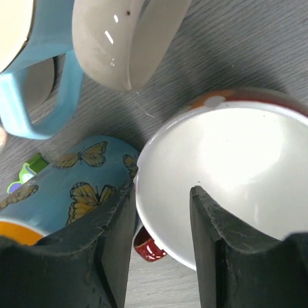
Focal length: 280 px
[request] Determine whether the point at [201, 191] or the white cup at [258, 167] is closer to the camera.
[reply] the point at [201, 191]
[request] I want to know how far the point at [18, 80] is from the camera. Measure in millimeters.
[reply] 123 mm
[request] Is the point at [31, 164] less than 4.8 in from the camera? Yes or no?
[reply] no
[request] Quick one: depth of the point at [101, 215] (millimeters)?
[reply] 99 mm
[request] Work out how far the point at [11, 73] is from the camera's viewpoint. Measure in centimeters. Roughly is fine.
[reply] 12 cm
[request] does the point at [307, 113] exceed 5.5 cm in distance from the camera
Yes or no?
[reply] yes
